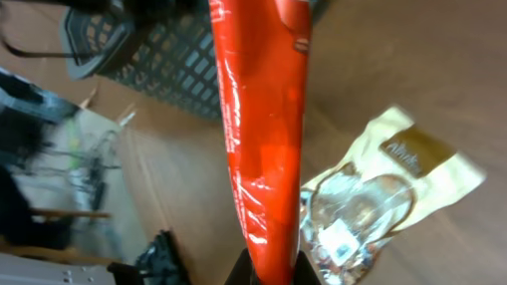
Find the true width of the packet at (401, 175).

12.8 centimetres

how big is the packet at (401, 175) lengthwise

22.1 centimetres

